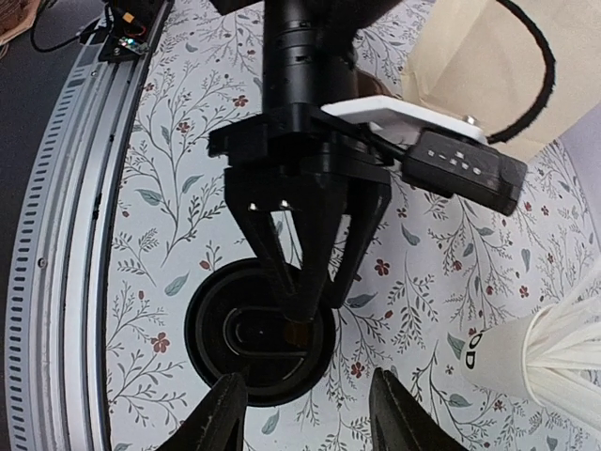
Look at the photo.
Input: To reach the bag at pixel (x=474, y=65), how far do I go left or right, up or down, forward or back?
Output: right by 7.0 inches, up by 4.7 inches and forward by 9.9 inches
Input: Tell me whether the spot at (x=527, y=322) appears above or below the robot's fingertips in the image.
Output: above
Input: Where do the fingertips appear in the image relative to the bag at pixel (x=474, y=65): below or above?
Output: below
